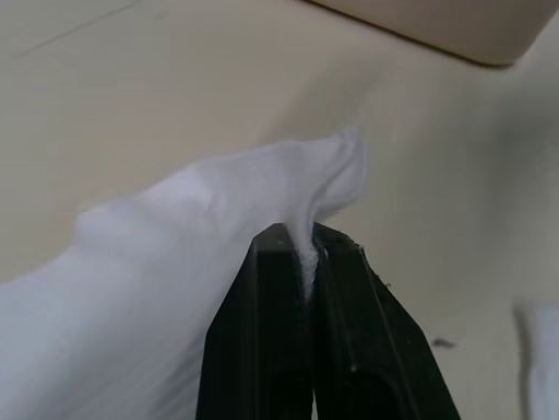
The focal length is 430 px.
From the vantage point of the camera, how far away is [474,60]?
0.905 ft

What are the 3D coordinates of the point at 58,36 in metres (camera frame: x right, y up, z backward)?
(-0.128, 0.101, -0.242)

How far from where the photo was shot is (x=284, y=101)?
223 mm

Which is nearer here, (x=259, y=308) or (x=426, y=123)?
(x=259, y=308)

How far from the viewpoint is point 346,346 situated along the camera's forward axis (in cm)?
5.9

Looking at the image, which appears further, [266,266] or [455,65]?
[455,65]

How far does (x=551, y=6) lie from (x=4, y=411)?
0.304 meters

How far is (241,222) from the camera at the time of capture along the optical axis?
111mm

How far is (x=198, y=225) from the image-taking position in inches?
4.50

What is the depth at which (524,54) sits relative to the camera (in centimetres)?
27.3

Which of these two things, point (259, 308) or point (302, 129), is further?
point (302, 129)

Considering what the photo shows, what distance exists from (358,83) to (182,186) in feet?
0.502

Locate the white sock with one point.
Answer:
(190,261)

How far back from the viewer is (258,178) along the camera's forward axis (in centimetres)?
11.8

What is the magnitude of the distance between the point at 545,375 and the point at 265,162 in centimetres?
10.6

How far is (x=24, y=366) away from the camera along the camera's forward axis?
0.097m

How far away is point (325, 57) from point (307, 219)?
190 millimetres

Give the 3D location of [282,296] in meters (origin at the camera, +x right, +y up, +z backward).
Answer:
(0.000, -0.013, -0.065)
